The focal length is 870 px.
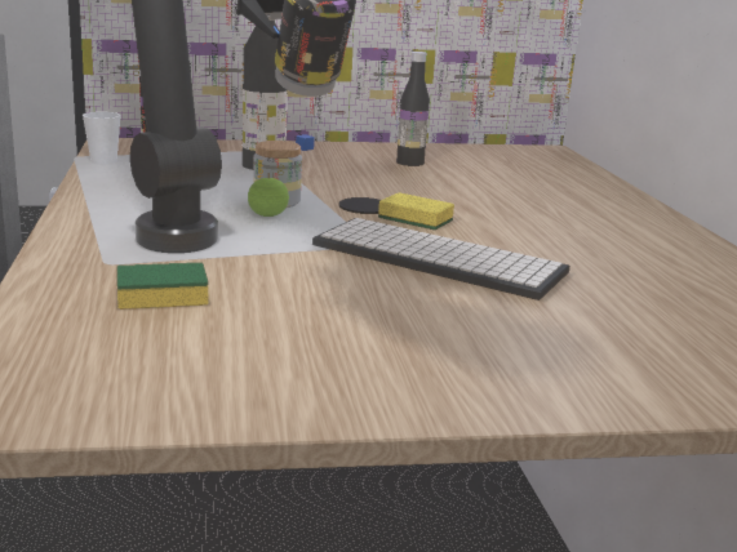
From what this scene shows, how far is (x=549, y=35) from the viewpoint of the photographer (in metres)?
2.078

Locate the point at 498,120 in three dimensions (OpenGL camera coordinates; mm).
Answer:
(317, 379, -2133)

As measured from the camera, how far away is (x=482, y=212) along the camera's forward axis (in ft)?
5.063

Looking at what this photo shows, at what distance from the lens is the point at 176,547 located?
2.009 m

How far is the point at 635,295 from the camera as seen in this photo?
1.204 m

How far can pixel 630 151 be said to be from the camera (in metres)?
1.797

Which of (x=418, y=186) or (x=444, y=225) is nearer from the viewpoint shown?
(x=444, y=225)

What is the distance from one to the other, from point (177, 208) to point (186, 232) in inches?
1.56

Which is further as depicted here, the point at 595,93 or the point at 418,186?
the point at 595,93

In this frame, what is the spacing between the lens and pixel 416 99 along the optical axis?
5.857 feet

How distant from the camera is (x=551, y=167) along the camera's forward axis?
6.235 feet

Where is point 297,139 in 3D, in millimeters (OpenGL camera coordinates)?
(-157, 302, -1918)

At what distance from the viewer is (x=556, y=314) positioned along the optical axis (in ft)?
3.697

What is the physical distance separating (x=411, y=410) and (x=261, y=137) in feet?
3.150

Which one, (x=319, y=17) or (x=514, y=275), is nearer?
(x=319, y=17)

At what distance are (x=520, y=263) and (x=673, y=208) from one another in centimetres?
53.3

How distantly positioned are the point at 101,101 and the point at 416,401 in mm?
1360
